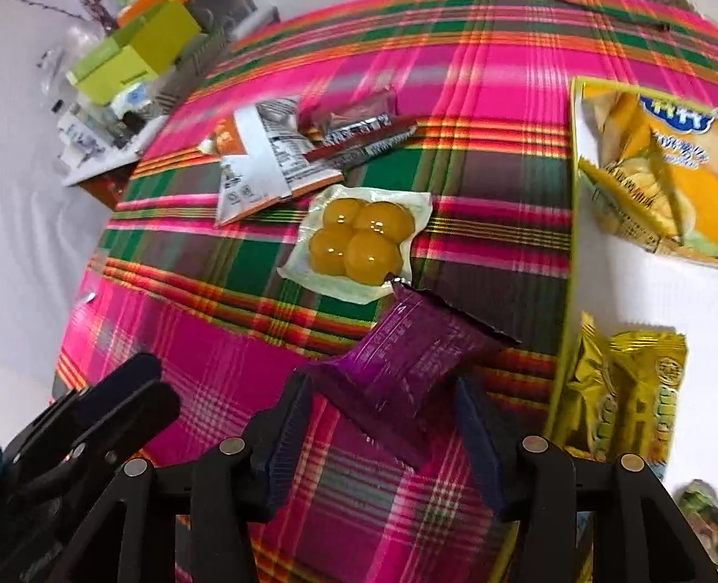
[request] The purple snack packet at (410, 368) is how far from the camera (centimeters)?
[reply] It's 11.8 centimeters away.
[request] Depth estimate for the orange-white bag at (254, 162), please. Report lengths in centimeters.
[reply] Estimated at 19.4 centimeters.
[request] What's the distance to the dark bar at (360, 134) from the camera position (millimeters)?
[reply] That's 180 millimeters.
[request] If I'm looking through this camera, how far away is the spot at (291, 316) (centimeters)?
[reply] The camera is 18.4 centimeters from the spot at (291, 316).
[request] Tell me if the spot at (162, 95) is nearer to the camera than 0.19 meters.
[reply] Nope.
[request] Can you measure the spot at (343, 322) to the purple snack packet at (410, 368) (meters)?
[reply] Somewhere around 0.060 meters.
